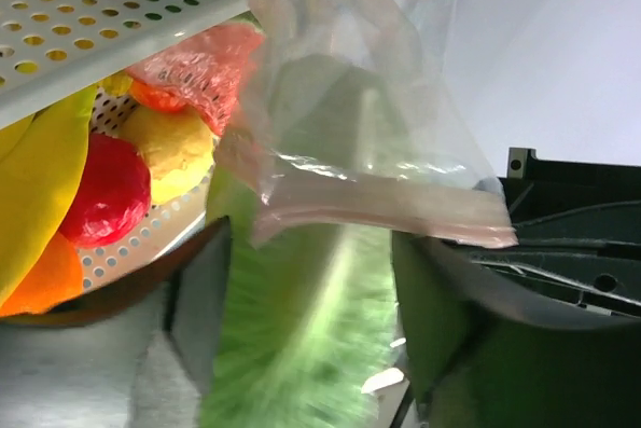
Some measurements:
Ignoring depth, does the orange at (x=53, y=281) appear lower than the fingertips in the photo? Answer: Yes.
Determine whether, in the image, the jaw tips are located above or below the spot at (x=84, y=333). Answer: Above.
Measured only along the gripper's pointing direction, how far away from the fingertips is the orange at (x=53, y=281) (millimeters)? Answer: 16 millimeters.
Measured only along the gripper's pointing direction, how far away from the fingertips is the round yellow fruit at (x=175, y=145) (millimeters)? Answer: 135 millimeters.
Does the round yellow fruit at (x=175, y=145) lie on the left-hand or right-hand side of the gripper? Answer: Left.
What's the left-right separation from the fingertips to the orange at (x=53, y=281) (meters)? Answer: Left by 0.138 meters.
